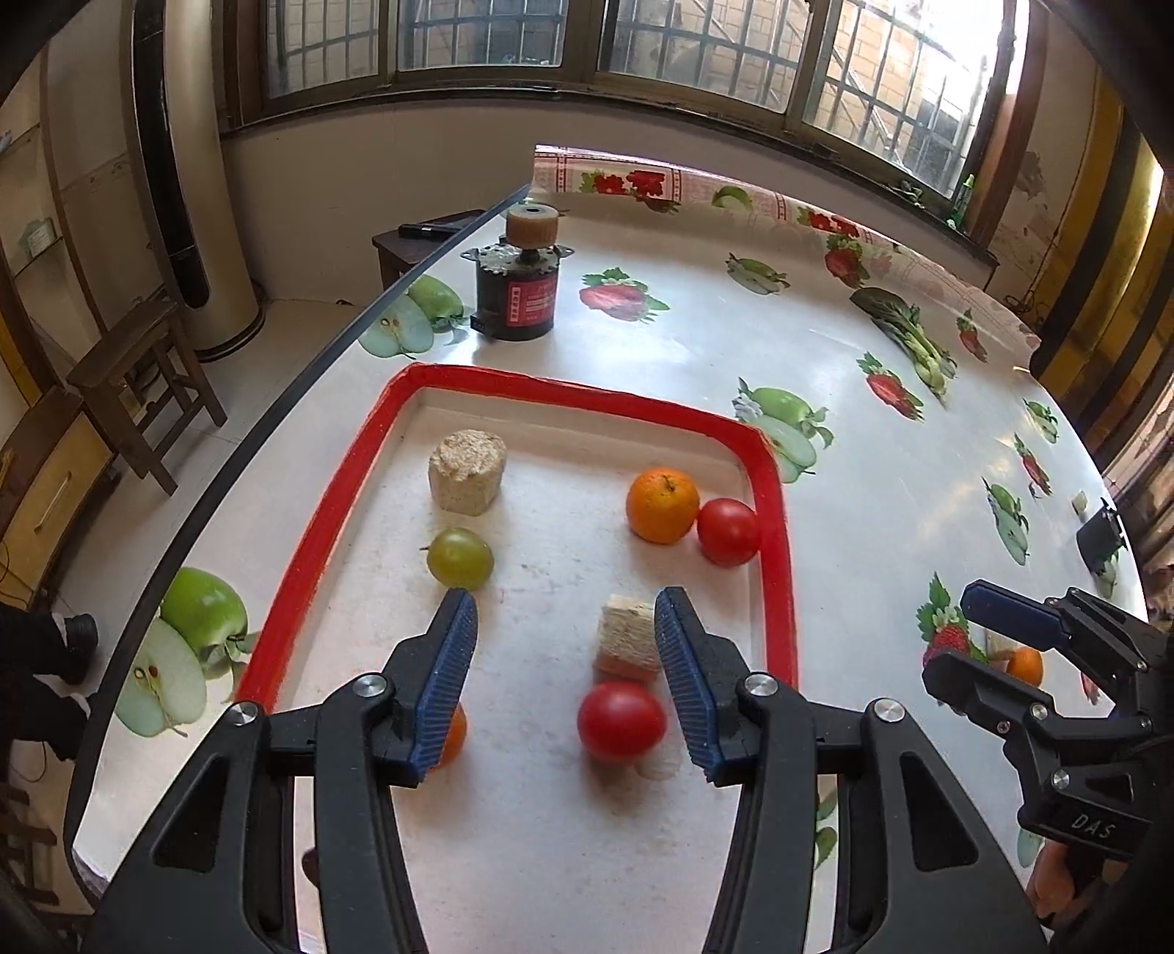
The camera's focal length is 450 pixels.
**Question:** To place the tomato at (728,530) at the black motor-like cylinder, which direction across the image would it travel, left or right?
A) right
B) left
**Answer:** B

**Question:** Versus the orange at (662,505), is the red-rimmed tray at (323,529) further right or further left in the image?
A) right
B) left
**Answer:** B

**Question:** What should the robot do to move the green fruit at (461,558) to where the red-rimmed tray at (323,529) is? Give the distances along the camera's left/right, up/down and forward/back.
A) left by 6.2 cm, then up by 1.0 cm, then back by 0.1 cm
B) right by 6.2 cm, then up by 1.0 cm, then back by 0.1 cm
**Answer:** A

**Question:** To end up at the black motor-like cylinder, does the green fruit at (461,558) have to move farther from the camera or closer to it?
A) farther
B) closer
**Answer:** A

